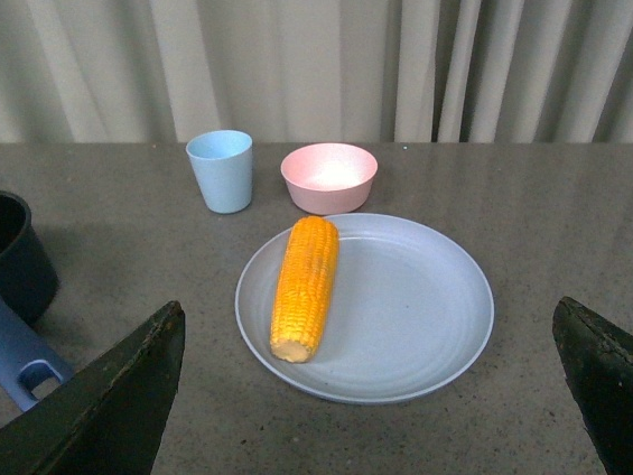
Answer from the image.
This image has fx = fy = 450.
Tell me the distance from the viewpoint to the pot handle. (in centimeters) Use a full sentence.
From where the picture was taken, the pot handle is about 27.5 centimeters away.
Confirm or deny: the corn is wider than 10 centimeters. Answer yes or no.
No.
What's the depth to the corn? (in centimeters) Use a full sentence.
The depth of the corn is 37.6 centimeters.
From the camera, how far is the plate? (in centimeters) Use a full sentence.
Seen from the camera, the plate lies at a depth of 40.9 centimeters.
